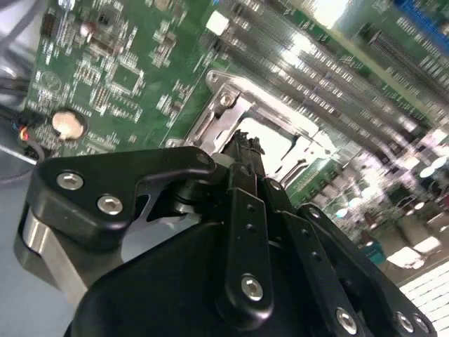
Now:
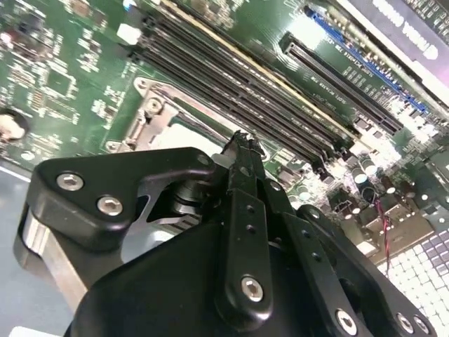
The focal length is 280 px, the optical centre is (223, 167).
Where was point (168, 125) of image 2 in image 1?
[239, 119]
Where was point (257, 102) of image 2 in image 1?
[329, 95]
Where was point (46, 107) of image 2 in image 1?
[108, 105]
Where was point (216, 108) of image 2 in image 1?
[287, 102]
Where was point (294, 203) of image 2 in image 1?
[354, 200]
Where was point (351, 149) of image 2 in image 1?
[422, 141]
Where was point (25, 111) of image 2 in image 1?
[85, 109]
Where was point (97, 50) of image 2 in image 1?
[171, 43]
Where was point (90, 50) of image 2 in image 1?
[164, 44]
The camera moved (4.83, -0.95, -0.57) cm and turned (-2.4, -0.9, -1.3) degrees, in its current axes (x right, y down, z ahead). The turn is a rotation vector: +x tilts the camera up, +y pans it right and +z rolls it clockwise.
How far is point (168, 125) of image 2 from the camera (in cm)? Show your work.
In image 1: (239, 119)
Lens distortion: small
Corrected for the turn = (239, 119) rotated by (2.4, 0.9, 1.3) degrees = (245, 107)
Parallax in x = 245 − 168 = 77 px
Pixels from centre = 245 − 223 = 22 px
Depth = (focal length × move right − pixels from centre × move ahead) ÷ parallax = (280 × 4.83 − 22 × (-0.57)) ÷ 77 = (1352.4 − (-12.54)) ÷ 77 = 1364.94 ÷ 77 = 17.7 cm
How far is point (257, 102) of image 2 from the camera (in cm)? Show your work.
In image 1: (329, 95)
Lens distortion: small
Corrected for the turn = (329, 95) rotated by (2.4, 0.9, 1.3) degrees = (337, 84)
Parallax in x = 337 − 257 = 80 px
Pixels from centre = 337 − 223 = 114 px
Depth = (focal length × move right − pixels from centre × move ahead) ÷ parallax = (280 × 4.83 − 114 × (-0.57)) ÷ 80 = (1352.4 − (-64.98)) ÷ 80 = 1417.38 ÷ 80 = 17.7 cm
